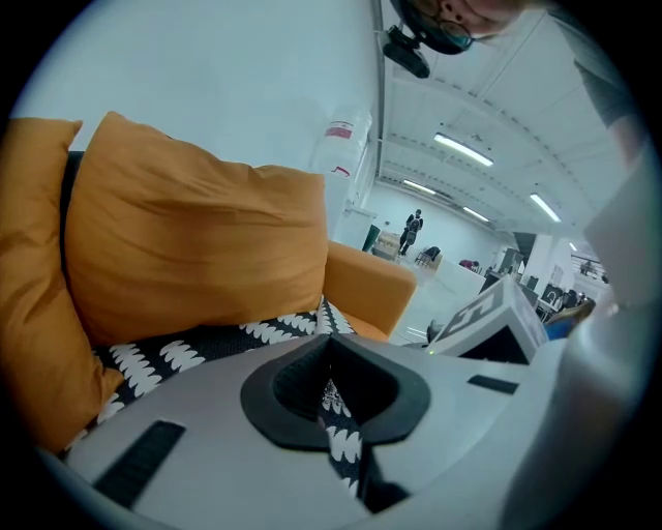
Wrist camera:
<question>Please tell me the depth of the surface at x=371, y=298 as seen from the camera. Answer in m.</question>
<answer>about 0.418 metres</answer>
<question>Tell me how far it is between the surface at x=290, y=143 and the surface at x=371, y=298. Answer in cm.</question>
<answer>about 77.0 centimetres</answer>
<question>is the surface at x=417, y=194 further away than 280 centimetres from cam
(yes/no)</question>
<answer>yes</answer>
